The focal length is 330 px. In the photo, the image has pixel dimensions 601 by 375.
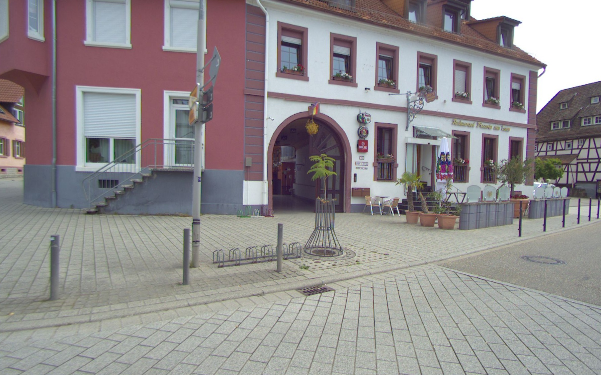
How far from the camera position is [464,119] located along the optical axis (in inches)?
658

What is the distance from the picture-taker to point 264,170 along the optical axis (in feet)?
40.6

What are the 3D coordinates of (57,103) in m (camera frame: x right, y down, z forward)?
(-8.28, -2.77, 11.16)

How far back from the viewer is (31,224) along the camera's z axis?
8.06 meters

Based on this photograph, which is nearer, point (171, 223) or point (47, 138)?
point (171, 223)

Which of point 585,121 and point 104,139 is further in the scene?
point 585,121

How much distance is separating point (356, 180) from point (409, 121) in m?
3.86

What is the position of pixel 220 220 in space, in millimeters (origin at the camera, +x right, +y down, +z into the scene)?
(-2450, 950, 9995)

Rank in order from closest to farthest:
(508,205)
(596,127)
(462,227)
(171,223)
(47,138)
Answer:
(171,223), (462,227), (47,138), (508,205), (596,127)

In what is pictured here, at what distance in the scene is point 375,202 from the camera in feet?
44.8

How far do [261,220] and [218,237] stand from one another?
9.71 ft

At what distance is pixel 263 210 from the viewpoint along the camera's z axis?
12271 mm

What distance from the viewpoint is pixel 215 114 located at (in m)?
11.8

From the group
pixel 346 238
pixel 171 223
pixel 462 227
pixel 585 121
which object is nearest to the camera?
pixel 346 238

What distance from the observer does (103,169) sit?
1127 cm

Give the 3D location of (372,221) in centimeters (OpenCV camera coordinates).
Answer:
(240, 110, 1096)

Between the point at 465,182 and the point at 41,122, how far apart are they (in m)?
18.4

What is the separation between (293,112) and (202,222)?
572 cm

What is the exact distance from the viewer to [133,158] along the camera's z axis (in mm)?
11524

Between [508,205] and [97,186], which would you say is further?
[508,205]

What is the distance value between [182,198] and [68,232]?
3.74 m

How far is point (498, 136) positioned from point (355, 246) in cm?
1472

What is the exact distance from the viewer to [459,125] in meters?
16.6
